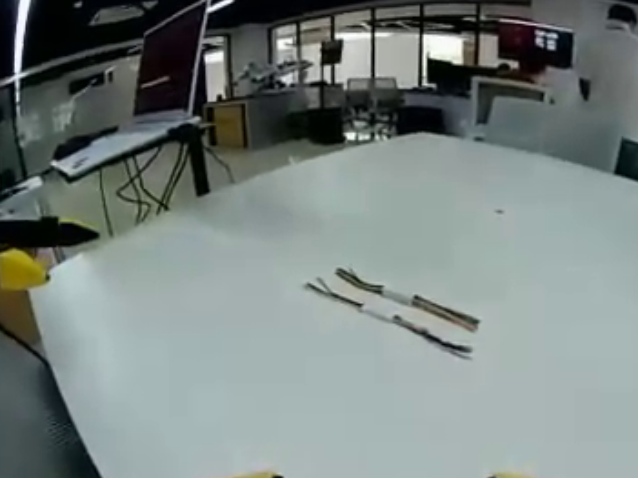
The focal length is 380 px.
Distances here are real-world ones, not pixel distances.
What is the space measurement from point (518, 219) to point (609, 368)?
0.322 meters

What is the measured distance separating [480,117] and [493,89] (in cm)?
20.3

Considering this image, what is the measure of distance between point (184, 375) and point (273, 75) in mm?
5773

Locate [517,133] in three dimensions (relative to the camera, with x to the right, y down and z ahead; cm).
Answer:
(61.5, -36.6, 108.8)

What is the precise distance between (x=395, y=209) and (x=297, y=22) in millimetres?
6813

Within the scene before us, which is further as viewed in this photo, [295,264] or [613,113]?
[613,113]

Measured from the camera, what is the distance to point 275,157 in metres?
4.556

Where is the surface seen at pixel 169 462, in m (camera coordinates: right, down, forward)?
(-0.105, 0.140, 0.208)

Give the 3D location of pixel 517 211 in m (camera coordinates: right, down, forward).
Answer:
(0.307, -0.053, 0.547)

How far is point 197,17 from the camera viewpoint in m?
0.626

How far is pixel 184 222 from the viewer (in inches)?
24.04

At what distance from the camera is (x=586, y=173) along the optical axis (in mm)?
803

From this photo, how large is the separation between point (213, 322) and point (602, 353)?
0.355 metres

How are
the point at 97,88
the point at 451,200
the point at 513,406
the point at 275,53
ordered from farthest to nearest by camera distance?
the point at 275,53 > the point at 97,88 > the point at 451,200 > the point at 513,406

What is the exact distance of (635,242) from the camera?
0.438 metres

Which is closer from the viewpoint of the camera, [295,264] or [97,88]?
[295,264]

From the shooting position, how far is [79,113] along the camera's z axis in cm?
529.8

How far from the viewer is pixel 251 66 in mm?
5520

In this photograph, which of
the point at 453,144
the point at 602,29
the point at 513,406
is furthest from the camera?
the point at 602,29

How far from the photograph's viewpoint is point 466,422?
21.5 cm

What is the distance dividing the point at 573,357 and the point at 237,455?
270 mm

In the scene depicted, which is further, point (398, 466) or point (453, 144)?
point (453, 144)

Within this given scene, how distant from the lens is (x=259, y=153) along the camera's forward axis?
487.4cm
